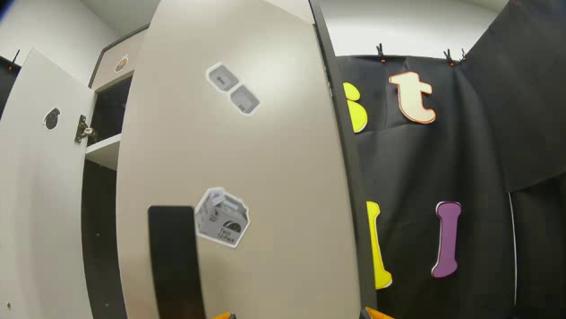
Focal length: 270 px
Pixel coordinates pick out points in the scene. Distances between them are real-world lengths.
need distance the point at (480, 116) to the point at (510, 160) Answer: Roughly 24.9 cm in a straight line.
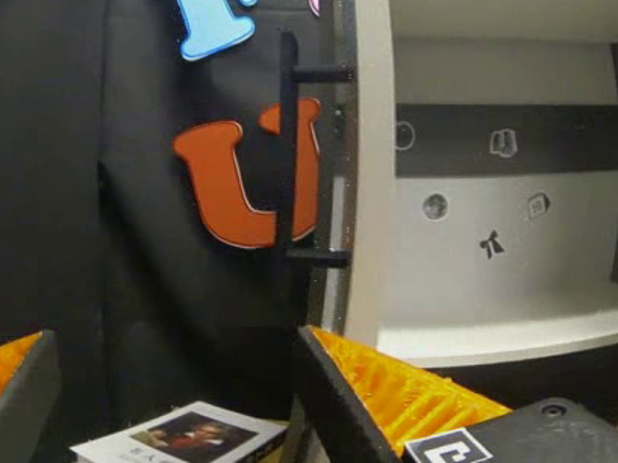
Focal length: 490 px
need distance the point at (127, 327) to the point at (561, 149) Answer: Roughly 96.1 cm in a straight line.
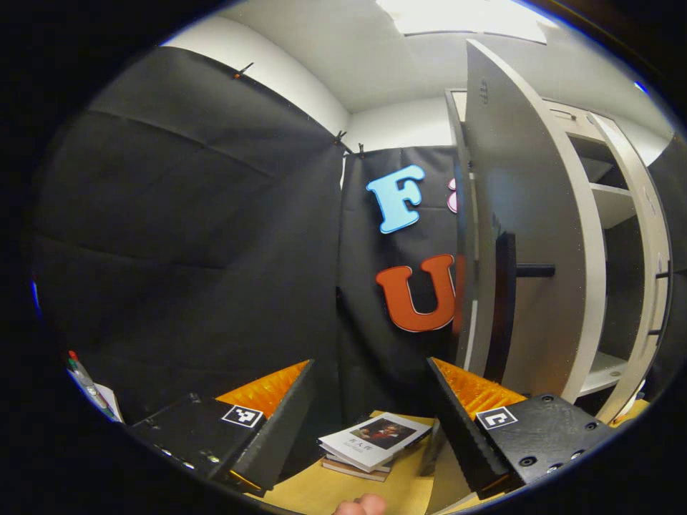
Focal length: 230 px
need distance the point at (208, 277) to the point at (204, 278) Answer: Roughly 1.4 cm in a straight line.
